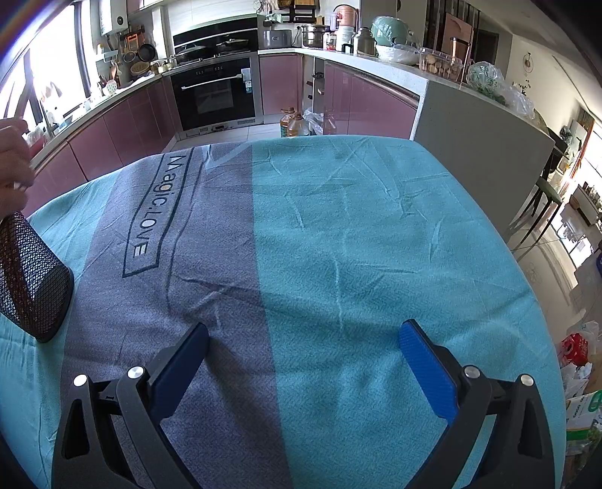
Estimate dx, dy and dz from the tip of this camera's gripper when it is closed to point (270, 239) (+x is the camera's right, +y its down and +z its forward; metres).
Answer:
(-0.021, -0.049, 0.013)

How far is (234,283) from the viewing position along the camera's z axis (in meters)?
0.12

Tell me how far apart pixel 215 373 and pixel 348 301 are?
0.07 metres

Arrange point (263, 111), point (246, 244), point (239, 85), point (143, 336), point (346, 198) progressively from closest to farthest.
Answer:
1. point (143, 336)
2. point (246, 244)
3. point (346, 198)
4. point (239, 85)
5. point (263, 111)

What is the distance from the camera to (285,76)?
156.9 cm

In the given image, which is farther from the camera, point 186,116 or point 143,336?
point 186,116

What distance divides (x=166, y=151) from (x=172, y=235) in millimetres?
2133

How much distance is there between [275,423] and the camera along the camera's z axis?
8.1 cm

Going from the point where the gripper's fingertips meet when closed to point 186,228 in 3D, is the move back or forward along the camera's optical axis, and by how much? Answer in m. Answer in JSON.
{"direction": "forward", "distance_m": 0.020}

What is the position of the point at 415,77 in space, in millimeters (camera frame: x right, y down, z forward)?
(198, -324, 277)

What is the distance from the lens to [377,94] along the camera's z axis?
442 millimetres

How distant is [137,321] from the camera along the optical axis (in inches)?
4.22

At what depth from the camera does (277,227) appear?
0.15 m

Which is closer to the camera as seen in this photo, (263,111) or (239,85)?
(239,85)

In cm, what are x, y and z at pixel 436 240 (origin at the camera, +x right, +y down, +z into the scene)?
(9.2, -1.4, 14.0)

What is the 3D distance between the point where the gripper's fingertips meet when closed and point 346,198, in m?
0.09

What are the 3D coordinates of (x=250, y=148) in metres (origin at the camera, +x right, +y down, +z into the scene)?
(-0.053, -0.112, 0.207)

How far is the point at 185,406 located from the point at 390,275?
12.7cm

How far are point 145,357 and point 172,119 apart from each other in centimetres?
241.2

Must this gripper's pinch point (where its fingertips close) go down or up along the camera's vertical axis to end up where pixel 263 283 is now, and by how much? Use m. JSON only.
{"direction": "up", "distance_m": 0.024}

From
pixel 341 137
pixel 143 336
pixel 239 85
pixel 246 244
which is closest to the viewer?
pixel 143 336

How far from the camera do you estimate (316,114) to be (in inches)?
49.90

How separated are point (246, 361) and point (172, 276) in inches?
2.77

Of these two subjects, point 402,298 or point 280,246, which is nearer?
point 402,298

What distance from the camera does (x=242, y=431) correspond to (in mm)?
77

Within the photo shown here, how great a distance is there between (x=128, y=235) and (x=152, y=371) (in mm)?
129

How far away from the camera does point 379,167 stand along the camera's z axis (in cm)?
19.1
